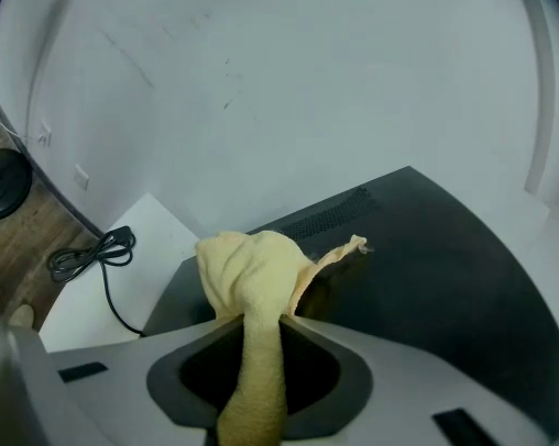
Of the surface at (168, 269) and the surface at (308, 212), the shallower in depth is the surface at (308, 212).
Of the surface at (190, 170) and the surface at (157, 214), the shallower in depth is the surface at (157, 214).
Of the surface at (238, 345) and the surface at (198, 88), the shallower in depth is the surface at (238, 345).
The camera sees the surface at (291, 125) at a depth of 0.370 meters.
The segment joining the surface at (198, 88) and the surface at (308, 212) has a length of 0.382 meters.
